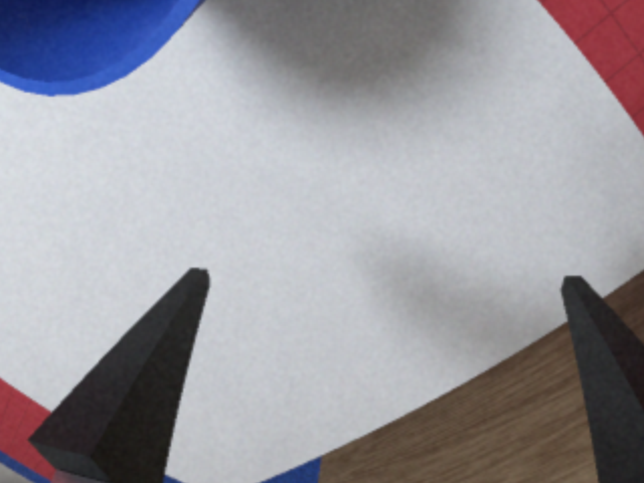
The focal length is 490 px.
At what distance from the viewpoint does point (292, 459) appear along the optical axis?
32.5 centimetres

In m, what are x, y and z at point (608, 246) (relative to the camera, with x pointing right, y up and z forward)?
(0.120, -0.003, 0.180)

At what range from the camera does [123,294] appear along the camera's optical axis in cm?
23.9

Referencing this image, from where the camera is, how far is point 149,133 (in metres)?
0.178

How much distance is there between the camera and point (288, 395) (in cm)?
27.2

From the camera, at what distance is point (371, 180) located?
17.8 centimetres

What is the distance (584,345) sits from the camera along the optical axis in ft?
0.325

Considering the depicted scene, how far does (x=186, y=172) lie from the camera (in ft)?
0.613

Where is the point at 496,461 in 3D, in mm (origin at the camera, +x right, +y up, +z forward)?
(197, -263, 507)

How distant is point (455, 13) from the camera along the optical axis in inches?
5.34

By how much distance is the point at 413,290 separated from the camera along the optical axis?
0.685 feet

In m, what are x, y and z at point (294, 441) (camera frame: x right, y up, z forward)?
(-0.021, -0.133, 0.307)
